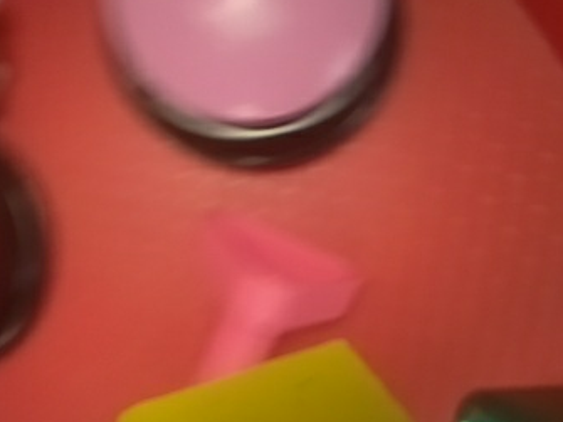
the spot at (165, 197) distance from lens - 18.2 cm
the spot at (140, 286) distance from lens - 18.2 cm
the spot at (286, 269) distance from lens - 14.6 cm
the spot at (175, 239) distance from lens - 18.1 cm
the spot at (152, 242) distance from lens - 18.2 cm
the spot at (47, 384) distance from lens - 18.3 cm
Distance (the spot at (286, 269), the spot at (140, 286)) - 6.0 cm
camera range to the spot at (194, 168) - 18.1 cm
